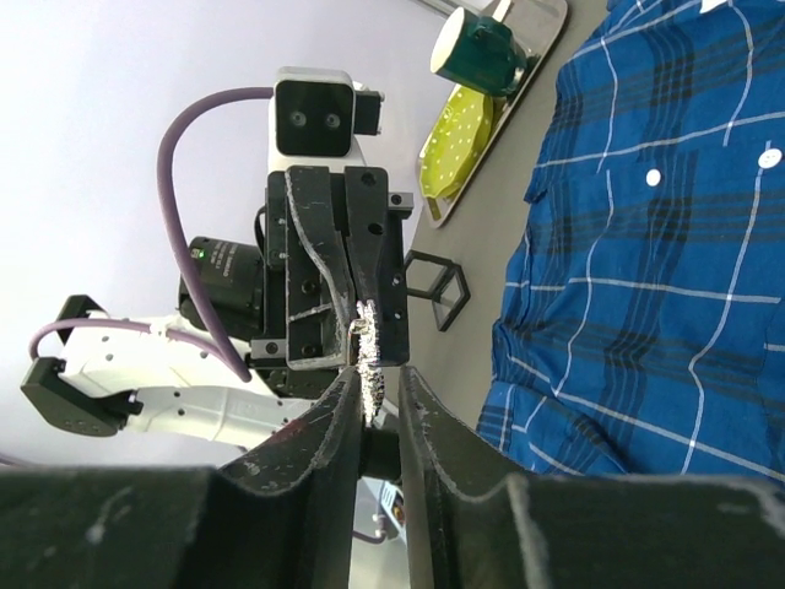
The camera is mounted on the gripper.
- What is the remaining forward travel for the fingers to reach the white button at (769, 158)?
- I'd say 18.0 cm.
- Fingertips to the blue plaid shirt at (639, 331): how far?
- roughly 28.0 cm
- Does the white button at (769, 158) lie left or right of the jaws?
- Right, I think.
